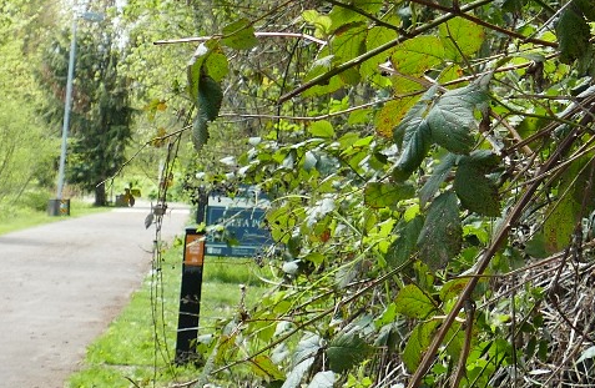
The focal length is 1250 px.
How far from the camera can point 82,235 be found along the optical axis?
26.4 metres

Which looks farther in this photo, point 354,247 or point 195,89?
point 354,247

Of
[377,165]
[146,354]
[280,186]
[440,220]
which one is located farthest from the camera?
[146,354]

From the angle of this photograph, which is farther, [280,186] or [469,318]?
[280,186]

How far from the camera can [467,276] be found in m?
1.93

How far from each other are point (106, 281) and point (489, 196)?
50.9 feet

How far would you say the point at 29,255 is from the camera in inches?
805

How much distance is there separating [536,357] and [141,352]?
25.2ft

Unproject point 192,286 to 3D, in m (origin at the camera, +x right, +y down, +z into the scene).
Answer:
(-0.81, 0.71, 9.71)

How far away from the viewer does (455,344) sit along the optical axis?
2236 millimetres

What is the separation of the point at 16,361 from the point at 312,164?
7568mm

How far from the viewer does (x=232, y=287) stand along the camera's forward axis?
14.3m

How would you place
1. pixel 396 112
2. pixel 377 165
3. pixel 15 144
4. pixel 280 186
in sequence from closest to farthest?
1. pixel 396 112
2. pixel 377 165
3. pixel 280 186
4. pixel 15 144

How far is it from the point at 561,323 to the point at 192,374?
4.95 metres

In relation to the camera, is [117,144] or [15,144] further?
[117,144]

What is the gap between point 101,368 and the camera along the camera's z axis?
9.75 metres

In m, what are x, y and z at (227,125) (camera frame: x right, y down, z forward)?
(-0.39, -0.38, 6.87)

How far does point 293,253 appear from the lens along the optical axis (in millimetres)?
3838

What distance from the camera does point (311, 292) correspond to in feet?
9.64

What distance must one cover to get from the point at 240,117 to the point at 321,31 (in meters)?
0.80

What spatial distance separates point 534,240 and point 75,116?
47201 mm

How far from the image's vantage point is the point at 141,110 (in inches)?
180

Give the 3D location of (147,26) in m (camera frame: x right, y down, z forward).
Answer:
(-1.50, -1.67, 12.38)
